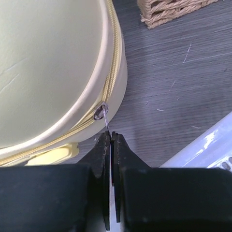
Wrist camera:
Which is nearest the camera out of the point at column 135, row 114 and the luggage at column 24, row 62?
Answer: the luggage at column 24, row 62
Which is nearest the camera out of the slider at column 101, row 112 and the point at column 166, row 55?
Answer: the slider at column 101, row 112
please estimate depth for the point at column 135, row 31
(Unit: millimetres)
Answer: roughly 260 mm
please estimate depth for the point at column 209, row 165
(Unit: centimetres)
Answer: roughly 21.2 cm
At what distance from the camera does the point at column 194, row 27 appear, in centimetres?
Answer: roughly 24.0 cm
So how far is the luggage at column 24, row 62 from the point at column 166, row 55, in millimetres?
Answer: roughly 198 mm
